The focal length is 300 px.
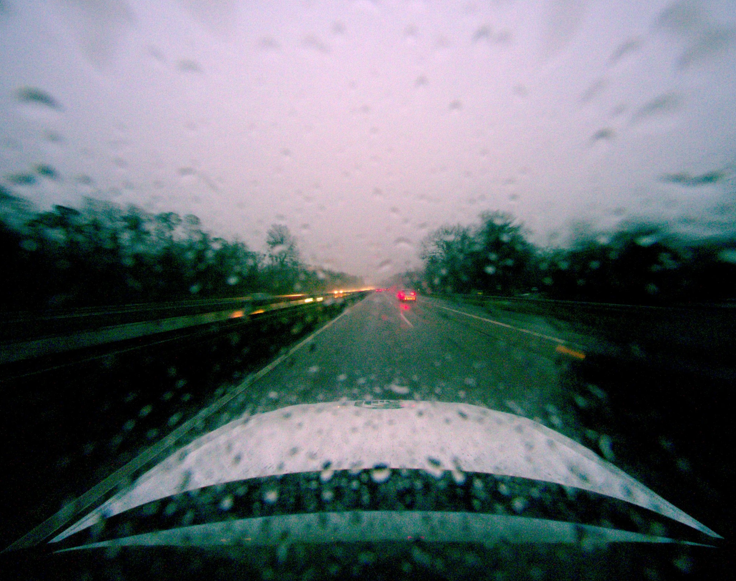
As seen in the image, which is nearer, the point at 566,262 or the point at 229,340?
the point at 229,340

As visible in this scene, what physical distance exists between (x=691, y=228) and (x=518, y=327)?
16.3m

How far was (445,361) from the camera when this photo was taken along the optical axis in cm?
635

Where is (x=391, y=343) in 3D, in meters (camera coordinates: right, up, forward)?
(0.67, -1.44, 8.28)

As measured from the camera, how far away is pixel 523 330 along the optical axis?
10.8 m

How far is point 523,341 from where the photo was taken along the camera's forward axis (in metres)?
8.34

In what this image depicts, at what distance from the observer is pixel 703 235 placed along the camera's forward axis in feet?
59.1

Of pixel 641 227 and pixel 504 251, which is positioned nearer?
pixel 641 227

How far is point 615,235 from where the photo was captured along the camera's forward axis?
69.3 feet

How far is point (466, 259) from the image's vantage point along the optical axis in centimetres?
5920

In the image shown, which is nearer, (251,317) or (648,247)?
(251,317)

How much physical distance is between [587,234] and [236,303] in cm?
2820

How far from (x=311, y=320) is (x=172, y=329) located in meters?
7.77

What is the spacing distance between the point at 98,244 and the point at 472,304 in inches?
2425

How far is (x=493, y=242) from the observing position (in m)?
56.9

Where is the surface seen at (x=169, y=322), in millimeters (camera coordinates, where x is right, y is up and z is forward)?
(-3677, -582, 5659)

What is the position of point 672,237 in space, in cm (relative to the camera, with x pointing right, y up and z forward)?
(1918, 326, 1831)

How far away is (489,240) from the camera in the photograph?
192ft

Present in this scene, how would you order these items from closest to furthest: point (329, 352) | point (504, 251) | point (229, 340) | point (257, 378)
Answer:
point (257, 378) < point (329, 352) < point (229, 340) < point (504, 251)

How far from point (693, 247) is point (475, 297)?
51.8 ft

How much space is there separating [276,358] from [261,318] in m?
2.68

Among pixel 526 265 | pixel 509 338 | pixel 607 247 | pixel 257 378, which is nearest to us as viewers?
pixel 257 378

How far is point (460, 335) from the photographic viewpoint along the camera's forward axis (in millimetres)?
9463
